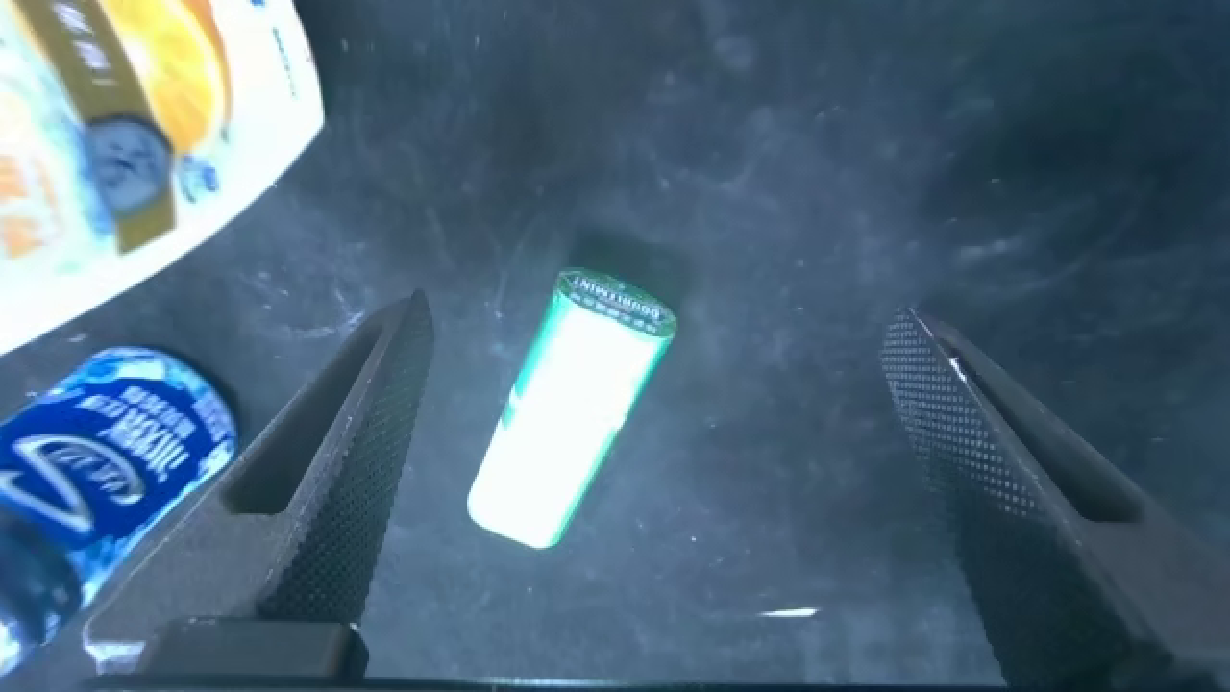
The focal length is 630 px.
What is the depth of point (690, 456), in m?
0.185
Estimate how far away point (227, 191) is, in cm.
11.5
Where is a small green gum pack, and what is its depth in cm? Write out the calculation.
Location: (571, 408)
Edge pixels: (511, 387), (618, 431)
Size in the image = √((618 - 511)² + (431 - 387)²) = 116 px
Real size ≈ 3.0 cm
Depth = focal length · real size / size in the image = 630 · 3.0 / 116 = 16.3 cm
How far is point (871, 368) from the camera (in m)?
0.164
